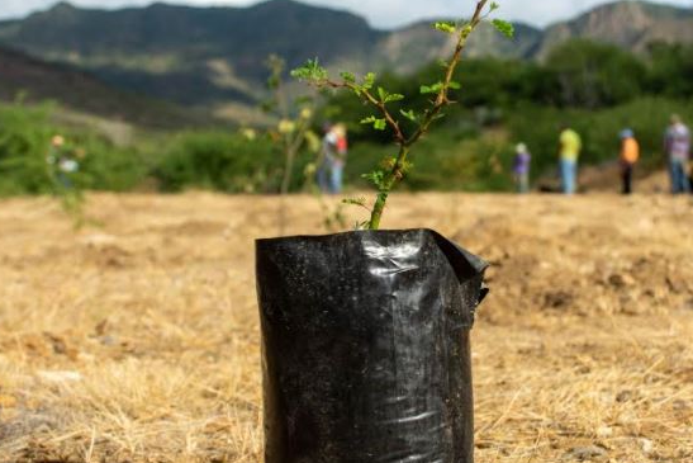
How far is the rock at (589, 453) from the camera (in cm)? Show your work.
Edges: (570, 454), (605, 451)
True span ≈ 10.9 cm
Apparent span = √((605 - 570)² + (454 - 451)²) = 35 px
Focal length ≈ 1000 px
Distance from the camera = focal length × true span / apparent span = 1000 × 10.9 / 35 = 311.4 cm
